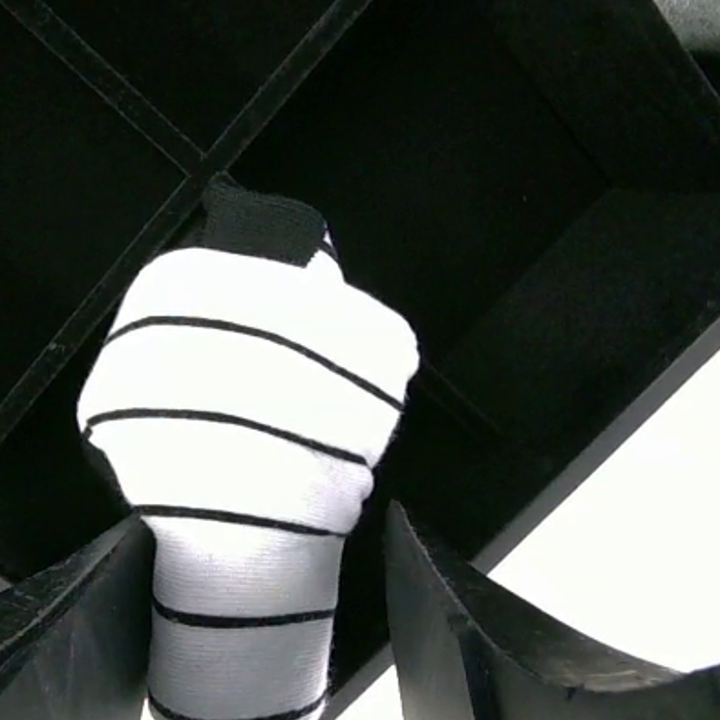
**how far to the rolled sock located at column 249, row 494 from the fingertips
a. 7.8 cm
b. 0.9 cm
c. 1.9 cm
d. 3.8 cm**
d.

